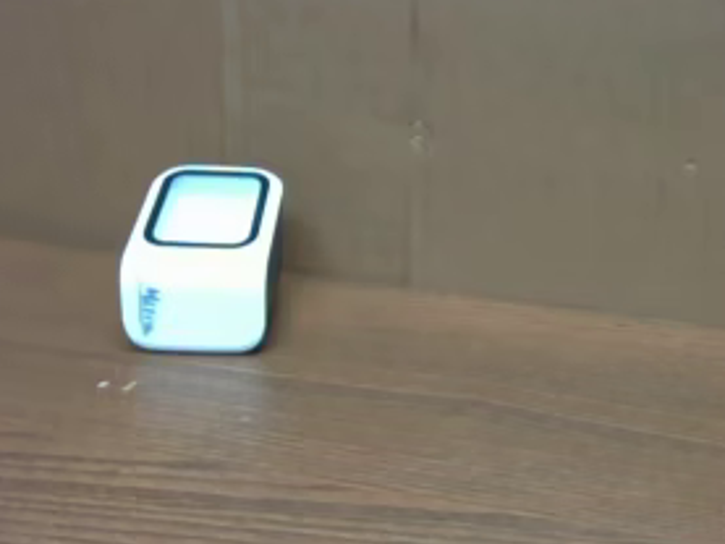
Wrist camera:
Q: What's the distance to the brown wall at x=684, y=77 from the camera position (mm)? Format: JSON
A: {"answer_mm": 538}
Q: Quick one: depth of the point at x=540, y=419 (mm)? Format: JSON
A: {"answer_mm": 474}
Q: Let me know whether the point at x=40, y=270 is farther from the camera than 1200 mm. Format: JSON
A: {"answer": false}
Q: If I'm looking through this camera, how far away is the scanner at x=202, y=260 (mm)? Format: JSON
A: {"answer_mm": 539}
Q: Which sits in front relative to the camera, the point at x=247, y=466 or the point at x=166, y=299? Format: JSON
A: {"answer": "point at x=247, y=466"}
Q: Estimate the distance between the camera and the point at x=441, y=487. Give it in mm. Format: JSON
A: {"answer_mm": 417}
Q: What's the as-the-crow-flies distance from the brown wall at x=684, y=77 to the scanner at x=202, y=260 (mm)? Format: JSON
A: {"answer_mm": 328}
